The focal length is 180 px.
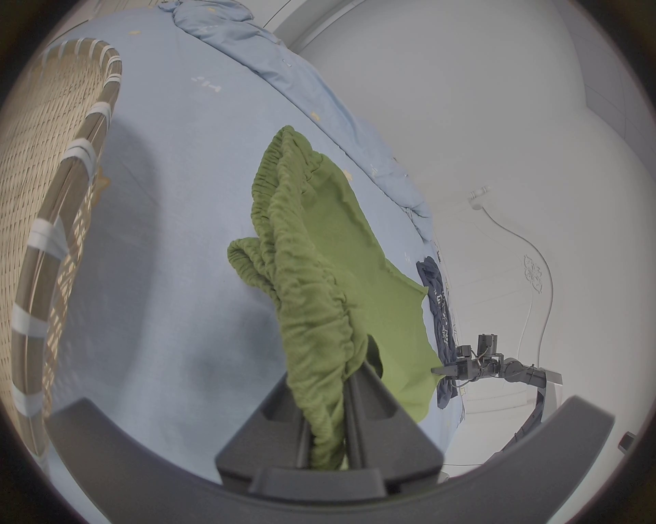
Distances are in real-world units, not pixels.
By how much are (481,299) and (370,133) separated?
41.54 inches

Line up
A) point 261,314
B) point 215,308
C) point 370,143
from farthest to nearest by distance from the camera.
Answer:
point 370,143 → point 261,314 → point 215,308

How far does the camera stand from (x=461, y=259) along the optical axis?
1003 millimetres

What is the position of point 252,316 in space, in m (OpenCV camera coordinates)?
(-0.062, 0.044, 0.135)

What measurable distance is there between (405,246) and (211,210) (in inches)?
20.66

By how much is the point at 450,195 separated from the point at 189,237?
1.63m

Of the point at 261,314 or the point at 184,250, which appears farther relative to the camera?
the point at 261,314

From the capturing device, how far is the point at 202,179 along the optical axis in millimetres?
134

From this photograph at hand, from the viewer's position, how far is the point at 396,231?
1.656 ft

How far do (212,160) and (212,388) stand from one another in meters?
0.20

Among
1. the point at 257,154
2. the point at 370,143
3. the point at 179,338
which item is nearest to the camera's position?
the point at 179,338

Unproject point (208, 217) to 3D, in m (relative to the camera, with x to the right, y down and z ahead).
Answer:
(-0.102, -0.038, 0.131)

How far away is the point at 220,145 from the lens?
0.513ft

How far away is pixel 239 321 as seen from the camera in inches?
4.93

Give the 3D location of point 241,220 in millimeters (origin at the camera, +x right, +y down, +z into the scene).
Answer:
(-83, -40, 154)

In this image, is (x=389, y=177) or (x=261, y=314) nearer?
(x=261, y=314)

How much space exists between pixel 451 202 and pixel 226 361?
158.7cm

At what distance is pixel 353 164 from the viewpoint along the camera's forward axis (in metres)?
0.45

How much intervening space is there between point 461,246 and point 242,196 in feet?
4.33

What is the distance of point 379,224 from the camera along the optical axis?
41.7 centimetres

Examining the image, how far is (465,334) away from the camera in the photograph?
826 mm

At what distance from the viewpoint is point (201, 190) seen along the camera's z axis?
0.13m

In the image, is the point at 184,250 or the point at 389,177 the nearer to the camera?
the point at 184,250
